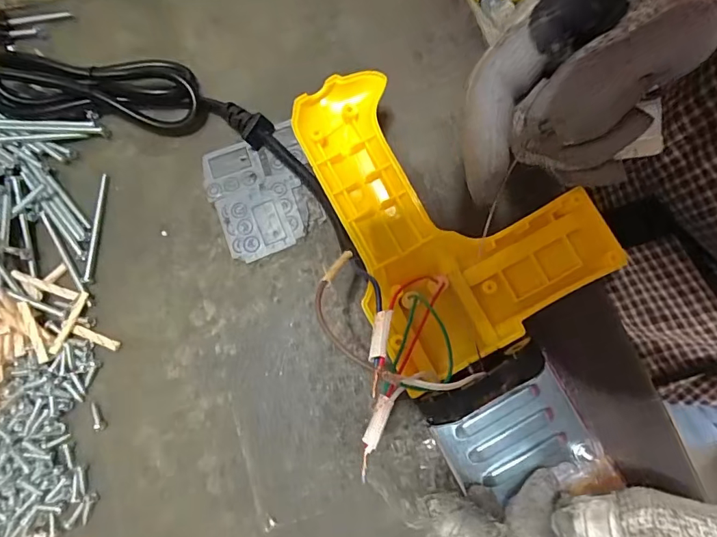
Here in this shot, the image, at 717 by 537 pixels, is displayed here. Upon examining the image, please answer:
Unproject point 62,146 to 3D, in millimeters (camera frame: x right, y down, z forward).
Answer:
(-171, -71, 263)

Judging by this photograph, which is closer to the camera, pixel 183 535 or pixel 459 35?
pixel 183 535

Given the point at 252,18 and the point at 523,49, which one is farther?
the point at 252,18

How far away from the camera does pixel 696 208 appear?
264 mm

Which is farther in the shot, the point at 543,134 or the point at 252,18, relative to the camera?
the point at 252,18

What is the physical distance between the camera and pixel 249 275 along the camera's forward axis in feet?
0.807

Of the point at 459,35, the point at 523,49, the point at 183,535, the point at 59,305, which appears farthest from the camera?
the point at 459,35

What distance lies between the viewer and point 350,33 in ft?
0.909

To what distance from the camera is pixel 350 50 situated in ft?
0.901

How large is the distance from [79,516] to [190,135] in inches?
8.04

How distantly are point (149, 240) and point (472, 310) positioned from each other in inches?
6.97

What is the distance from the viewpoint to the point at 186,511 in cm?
22.1

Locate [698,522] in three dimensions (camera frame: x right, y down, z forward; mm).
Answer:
(104, 77, 141)

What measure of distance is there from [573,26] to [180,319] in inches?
8.71

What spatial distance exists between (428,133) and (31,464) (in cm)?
26.5

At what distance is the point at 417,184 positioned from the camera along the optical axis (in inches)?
9.94

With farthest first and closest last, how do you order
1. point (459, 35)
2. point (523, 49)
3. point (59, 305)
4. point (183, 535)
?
point (459, 35)
point (59, 305)
point (183, 535)
point (523, 49)

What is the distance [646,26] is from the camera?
16.2 cm

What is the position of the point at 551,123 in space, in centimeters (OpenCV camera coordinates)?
(7.1, -5.4, 17.0)

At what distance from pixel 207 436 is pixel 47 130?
0.194 meters

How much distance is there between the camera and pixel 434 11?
277mm

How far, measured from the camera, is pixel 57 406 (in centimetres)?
22.9

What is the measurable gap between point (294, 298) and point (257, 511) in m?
0.104
